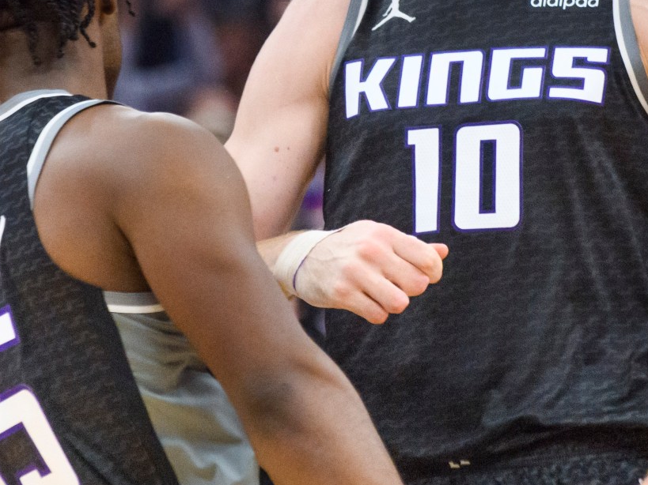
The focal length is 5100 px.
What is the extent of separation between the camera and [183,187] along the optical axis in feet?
20.7

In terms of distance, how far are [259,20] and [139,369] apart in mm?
17241

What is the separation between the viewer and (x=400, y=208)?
754 centimetres

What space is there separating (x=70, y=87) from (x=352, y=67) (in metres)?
0.98

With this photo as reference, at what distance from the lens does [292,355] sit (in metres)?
6.32

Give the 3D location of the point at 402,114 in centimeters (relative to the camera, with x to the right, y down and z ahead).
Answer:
(12, -19, 759)

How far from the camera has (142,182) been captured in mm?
6332

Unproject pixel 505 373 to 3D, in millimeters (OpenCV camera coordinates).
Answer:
(261, 189, 7366)

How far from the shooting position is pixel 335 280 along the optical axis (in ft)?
21.6

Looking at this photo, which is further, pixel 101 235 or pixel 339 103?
pixel 339 103

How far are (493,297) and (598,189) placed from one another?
219mm

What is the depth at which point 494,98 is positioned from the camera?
24.5ft

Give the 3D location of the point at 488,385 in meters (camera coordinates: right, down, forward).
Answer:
(0.24, 0.21, 7.38)

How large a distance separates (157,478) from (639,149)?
3.98ft

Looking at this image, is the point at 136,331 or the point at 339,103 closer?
the point at 136,331

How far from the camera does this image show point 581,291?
7345mm

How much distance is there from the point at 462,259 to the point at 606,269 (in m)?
0.22

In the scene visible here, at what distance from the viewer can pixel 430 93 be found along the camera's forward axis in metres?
7.56

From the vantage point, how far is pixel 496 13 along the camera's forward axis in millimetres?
7633

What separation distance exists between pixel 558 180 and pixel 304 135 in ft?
1.98
